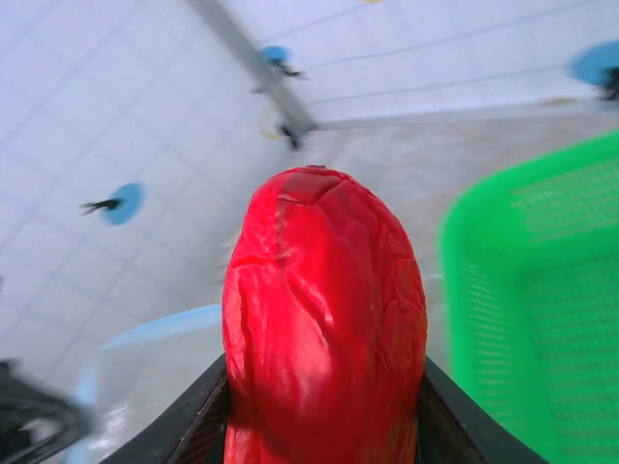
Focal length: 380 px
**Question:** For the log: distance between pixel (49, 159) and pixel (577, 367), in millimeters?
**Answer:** They're about 716 mm apart.

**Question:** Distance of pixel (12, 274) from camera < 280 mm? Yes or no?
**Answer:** no

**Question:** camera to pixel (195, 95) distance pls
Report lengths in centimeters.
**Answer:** 70.9 cm.

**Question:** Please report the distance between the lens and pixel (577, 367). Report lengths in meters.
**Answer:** It's 0.299 m away.

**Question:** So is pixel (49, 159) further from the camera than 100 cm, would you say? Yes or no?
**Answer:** no

